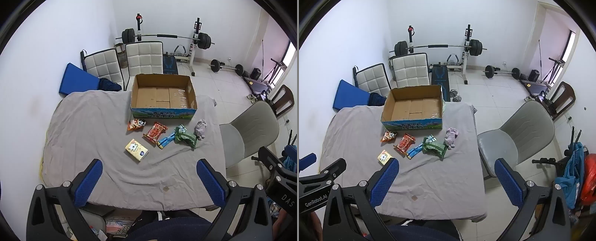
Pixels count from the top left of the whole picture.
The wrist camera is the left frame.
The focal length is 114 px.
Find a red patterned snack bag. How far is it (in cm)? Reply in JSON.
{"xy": [155, 132], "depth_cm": 55.4}
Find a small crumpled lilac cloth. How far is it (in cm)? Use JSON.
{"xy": [200, 129], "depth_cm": 53.0}
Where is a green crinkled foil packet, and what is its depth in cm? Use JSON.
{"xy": [186, 137], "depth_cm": 51.8}
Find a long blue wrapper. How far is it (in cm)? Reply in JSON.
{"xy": [166, 140], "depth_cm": 53.9}
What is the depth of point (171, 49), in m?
1.84
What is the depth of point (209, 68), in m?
1.97
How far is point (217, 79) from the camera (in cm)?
179.8
